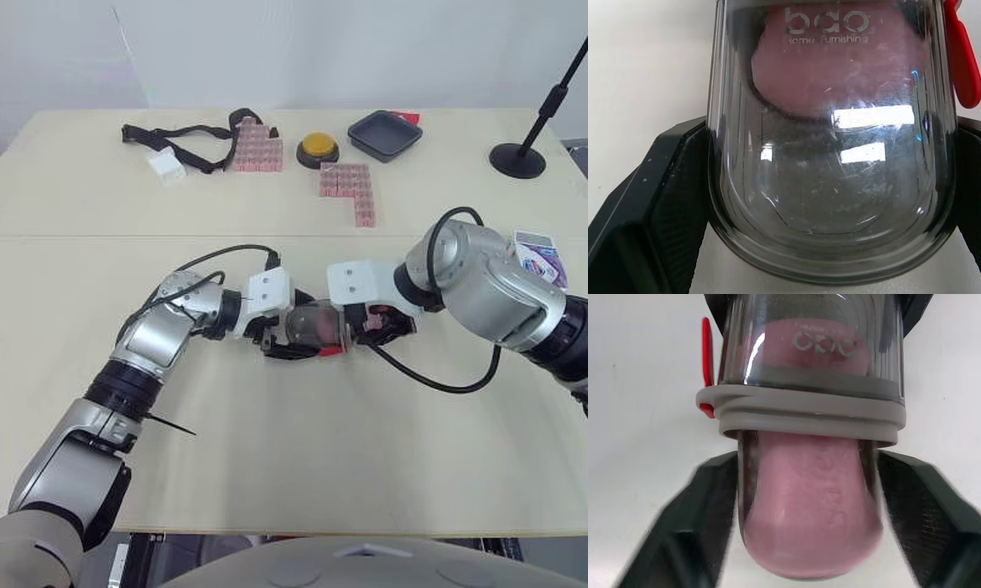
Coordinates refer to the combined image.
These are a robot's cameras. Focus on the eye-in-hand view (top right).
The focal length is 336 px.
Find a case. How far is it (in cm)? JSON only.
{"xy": [835, 157], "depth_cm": 8.0}
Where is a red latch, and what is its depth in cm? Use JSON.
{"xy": [963, 68], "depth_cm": 9.5}
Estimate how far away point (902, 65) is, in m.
0.083
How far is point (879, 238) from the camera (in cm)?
7.6
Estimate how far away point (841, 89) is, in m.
0.083
